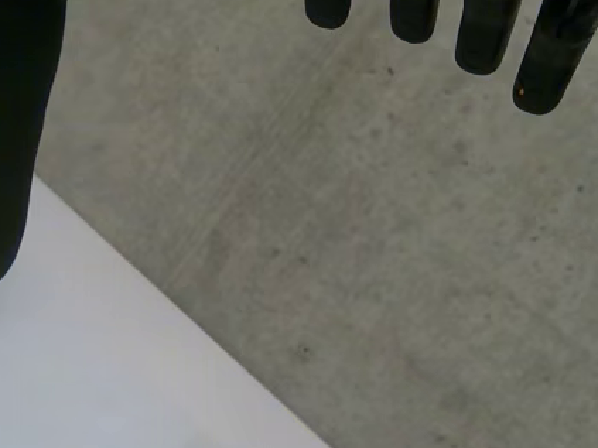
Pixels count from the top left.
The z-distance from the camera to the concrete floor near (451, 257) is 68.4 centimeters.
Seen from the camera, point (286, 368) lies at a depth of 74.7 centimeters.
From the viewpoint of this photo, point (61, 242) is 72.1 centimeters away.
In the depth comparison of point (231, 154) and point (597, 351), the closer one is point (597, 351).
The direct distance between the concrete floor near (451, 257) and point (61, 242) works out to 49.7 centimeters.
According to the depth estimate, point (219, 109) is 76.6 centimeters from the camera.
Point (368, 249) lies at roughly 71.3 centimeters from the camera.
